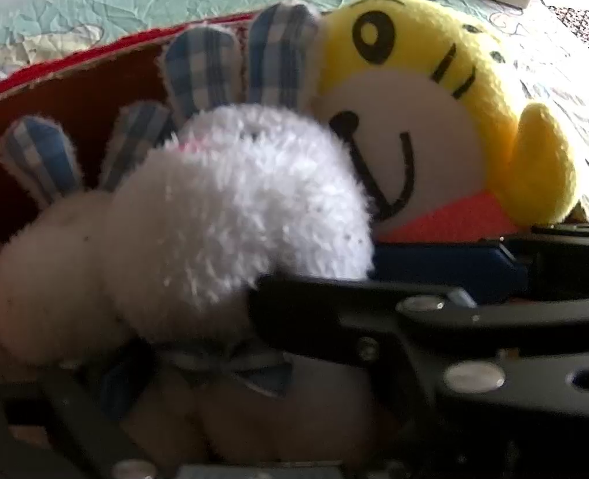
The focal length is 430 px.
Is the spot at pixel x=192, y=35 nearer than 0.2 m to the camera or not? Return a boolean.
True
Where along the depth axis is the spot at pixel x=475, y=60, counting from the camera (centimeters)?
That's 11.9 cm.
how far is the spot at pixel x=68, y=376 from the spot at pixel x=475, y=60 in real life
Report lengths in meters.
About 0.143 m, straight-line.
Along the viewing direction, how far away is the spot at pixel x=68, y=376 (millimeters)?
The depth is 86 mm.
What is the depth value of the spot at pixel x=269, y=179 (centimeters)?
Approximately 10.0 cm.
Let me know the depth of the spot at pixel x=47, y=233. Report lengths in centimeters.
Roughly 12.5 cm from the viewpoint.
